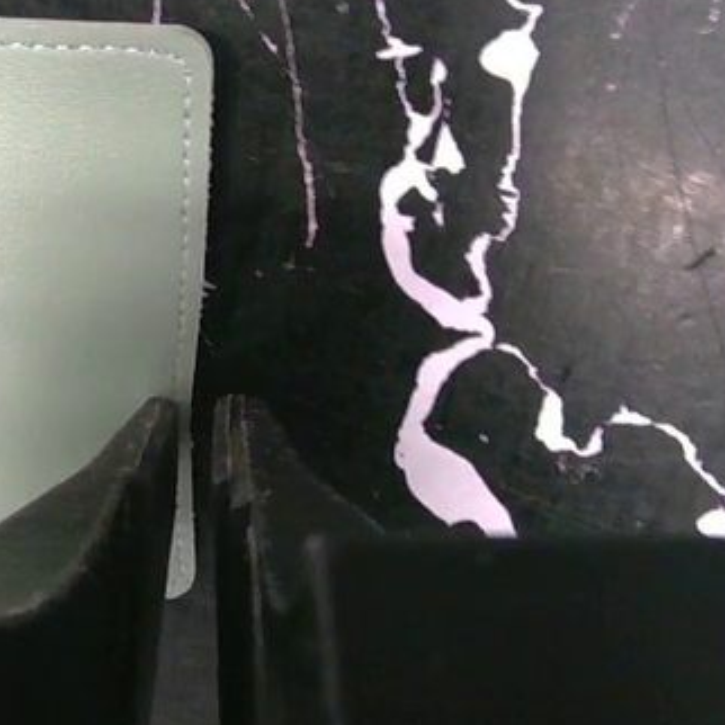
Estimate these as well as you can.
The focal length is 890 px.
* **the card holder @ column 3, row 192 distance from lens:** 138 millimeters.
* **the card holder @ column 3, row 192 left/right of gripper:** Left.
